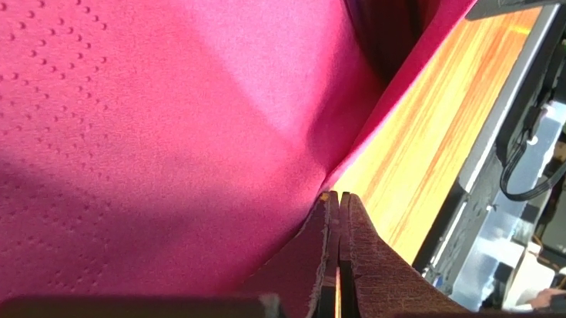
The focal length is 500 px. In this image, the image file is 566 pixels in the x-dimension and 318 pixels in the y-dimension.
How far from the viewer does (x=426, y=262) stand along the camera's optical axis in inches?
12.57

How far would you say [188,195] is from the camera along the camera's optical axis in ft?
0.32

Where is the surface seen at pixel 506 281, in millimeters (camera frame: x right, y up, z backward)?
(363, -199, -780)

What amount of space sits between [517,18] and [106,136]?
0.27 m

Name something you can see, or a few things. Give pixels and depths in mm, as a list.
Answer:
- napkin [73,31]: 66 mm

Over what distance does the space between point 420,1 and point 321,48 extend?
4.3 centimetres

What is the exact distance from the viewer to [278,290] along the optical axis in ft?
0.26

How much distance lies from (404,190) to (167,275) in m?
0.14

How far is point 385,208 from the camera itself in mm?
206

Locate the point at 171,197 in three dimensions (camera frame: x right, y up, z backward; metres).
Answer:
(-0.020, -0.007, -0.094)

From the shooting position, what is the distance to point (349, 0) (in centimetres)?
11.3

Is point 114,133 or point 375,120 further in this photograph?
point 375,120

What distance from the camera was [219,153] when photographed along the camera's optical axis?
100 millimetres

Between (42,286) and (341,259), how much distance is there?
0.159ft

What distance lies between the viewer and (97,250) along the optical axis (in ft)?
0.28

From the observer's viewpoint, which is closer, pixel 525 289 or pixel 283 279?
pixel 283 279

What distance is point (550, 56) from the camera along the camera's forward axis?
1.173 ft

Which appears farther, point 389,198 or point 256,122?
point 389,198
